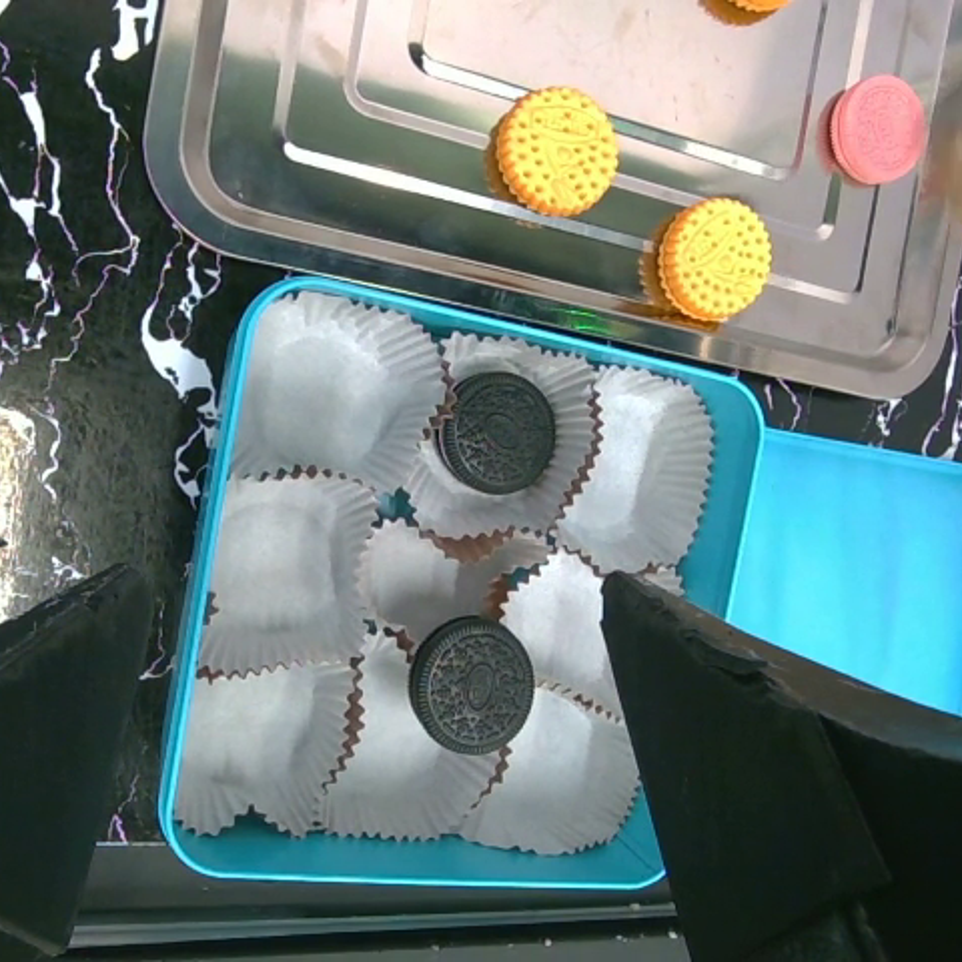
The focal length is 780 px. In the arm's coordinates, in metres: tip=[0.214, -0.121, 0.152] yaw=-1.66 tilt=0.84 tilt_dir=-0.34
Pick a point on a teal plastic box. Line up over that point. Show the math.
Teal plastic box: at (191, 662)
Where the gripper would land: (282, 520)
Offset right in the picture ≈ -0.033 m
Offset up in the picture ≈ -0.036 m
Picture right, in the arm's axes = (cos(yaw), sin(yaw)) = (cos(-1.66), sin(-1.66)) = (-0.089, -0.996)
Picture up, in the arm's axes = (-sin(yaw), cos(yaw)) = (0.996, -0.089)
Move = offset right × picture right + offset up × picture up = -0.033 × (-0.089, -0.996) + (-0.036) × (0.996, -0.089) = (-0.033, 0.036) m
Target = tip + move = (0.214, -0.121) + (-0.033, 0.036) = (0.181, -0.085) m
Length of the move = √((-0.033)² + 0.036²) = 0.049 m
Lined up before the move (within 0.02 m)? 0.049 ≥ 0.02, so no
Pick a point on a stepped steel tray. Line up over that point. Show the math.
Stepped steel tray: at (227, 141)
Where the gripper would land: (282, 520)
Offset right in the picture ≈ -0.019 m
Offset up in the picture ≈ 0.133 m
Picture right, in the arm's axes = (cos(yaw), sin(yaw)) = (cos(-1.66), sin(-1.66)) = (-0.089, -0.996)
Picture up, in the arm's axes = (-sin(yaw), cos(yaw)) = (0.996, -0.089)
Move = offset right × picture right + offset up × picture up = -0.019 × (-0.089, -0.996) + 0.133 × (0.996, -0.089) = (0.134, 0.007) m
Target = tip + move = (0.214, -0.121) + (0.134, 0.007) = (0.348, -0.114) m
Length of the move = √(0.134² + 0.007²) = 0.134 m
Lined up before the move (within 0.02 m)? 0.134 ≥ 0.02, so no
